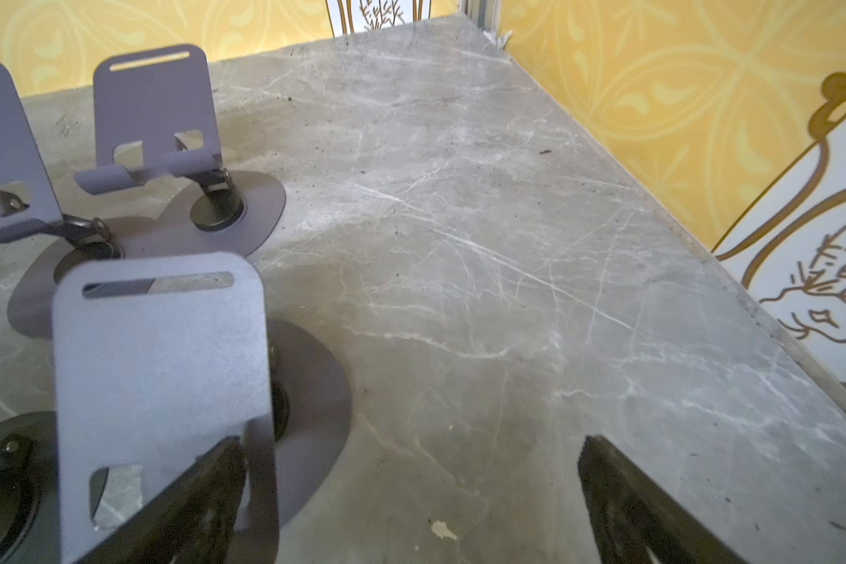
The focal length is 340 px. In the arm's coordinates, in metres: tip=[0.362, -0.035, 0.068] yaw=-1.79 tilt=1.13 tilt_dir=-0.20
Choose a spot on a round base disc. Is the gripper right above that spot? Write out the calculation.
Round base disc: at (245, 235)
Where the gripper would land: (415, 489)
Error right in the image ~ -0.108 m
Error up in the image ~ 0.129 m
Image right, in the arm's axes = (cos(yaw), sin(yaw)) = (cos(-1.79), sin(-1.79)) = (-0.217, -0.976)
Image up, in the arm's axes = (-sin(yaw), cos(yaw)) = (0.976, -0.217)
Move = error right * image right + error up * image up = -0.108 * (-0.217, -0.976) + 0.129 * (0.976, -0.217) = (0.149, 0.077) m
New position = tip + move = (0.362, -0.035) + (0.149, 0.077) = (0.511, 0.042) m
Distance to move = sqrt(0.149**2 + 0.077**2) = 0.168 m
Lined up (within 0.02 m)? 0.168 >= 0.02, so no
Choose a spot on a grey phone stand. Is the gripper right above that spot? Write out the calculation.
Grey phone stand: at (153, 93)
Where the gripper would land: (415, 489)
Error right in the image ~ -0.131 m
Error up in the image ~ 0.151 m
Image right, in the arm's axes = (cos(yaw), sin(yaw)) = (cos(-1.79), sin(-1.79)) = (-0.217, -0.976)
Image up, in the arm's axes = (-sin(yaw), cos(yaw)) = (0.976, -0.217)
Move = error right * image right + error up * image up = -0.131 * (-0.217, -0.976) + 0.151 * (0.976, -0.217) = (0.176, 0.095) m
New position = tip + move = (0.362, -0.035) + (0.176, 0.095) = (0.538, 0.060) m
Distance to move = sqrt(0.176**2 + 0.095**2) = 0.200 m
Lined up (within 0.02 m)? 0.200 >= 0.02, so no
